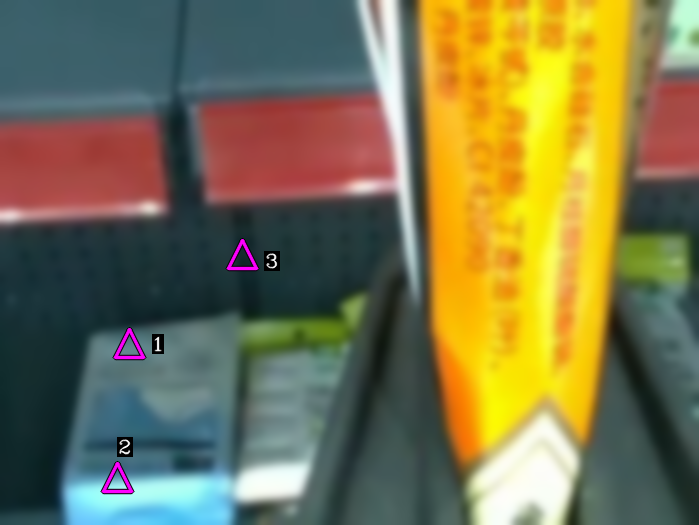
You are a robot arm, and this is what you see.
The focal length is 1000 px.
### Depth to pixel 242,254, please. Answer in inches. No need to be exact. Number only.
35

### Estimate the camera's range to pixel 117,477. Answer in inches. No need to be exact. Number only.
29

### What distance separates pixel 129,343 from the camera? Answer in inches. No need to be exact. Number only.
33

